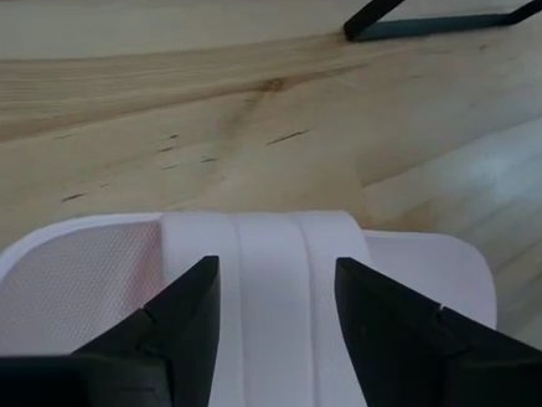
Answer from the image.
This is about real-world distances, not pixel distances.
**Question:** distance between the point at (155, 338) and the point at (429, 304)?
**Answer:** I get 5.1 cm.

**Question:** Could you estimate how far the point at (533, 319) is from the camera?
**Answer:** Roughly 32.7 cm from the viewpoint.

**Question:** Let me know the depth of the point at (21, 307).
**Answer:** 11.7 cm or so.

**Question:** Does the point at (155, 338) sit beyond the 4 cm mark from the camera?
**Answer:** Yes.

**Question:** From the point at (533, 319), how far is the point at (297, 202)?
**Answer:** ~24.1 cm

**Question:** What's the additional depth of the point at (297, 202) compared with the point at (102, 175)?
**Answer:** Something like 5.3 cm.

